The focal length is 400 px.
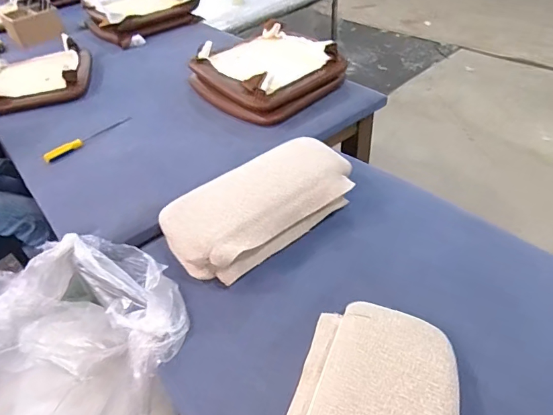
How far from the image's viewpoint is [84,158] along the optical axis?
1272 mm

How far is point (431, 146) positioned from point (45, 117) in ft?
7.122

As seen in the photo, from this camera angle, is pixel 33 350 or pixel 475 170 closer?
pixel 33 350

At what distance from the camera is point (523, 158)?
92.72 inches

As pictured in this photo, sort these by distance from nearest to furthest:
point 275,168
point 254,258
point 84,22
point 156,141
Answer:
1. point 254,258
2. point 275,168
3. point 156,141
4. point 84,22

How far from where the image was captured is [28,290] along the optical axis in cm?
108.2

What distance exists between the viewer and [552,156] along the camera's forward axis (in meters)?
2.309

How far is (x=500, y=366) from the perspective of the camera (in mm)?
718

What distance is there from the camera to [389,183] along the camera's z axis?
1.011 metres

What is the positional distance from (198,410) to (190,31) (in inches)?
71.77

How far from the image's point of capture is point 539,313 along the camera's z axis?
751 mm

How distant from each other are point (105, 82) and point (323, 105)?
35.18 inches

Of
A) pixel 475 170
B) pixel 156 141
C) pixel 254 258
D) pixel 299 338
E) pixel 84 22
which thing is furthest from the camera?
pixel 475 170

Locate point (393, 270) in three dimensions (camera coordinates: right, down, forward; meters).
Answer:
(0.252, 0.137, 0.867)

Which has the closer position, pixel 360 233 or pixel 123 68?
pixel 360 233

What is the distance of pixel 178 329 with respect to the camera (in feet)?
2.606

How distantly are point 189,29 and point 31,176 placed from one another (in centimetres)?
116.0

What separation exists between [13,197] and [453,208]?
142.0 centimetres

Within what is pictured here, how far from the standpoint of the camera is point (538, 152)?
2327mm

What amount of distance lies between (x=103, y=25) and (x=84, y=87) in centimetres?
39.9

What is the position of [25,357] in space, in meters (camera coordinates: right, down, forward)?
(-0.674, 0.403, 1.083)

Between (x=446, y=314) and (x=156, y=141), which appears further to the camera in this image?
(x=156, y=141)

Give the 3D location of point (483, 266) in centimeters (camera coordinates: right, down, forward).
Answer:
(43.6, 12.4, 84.7)
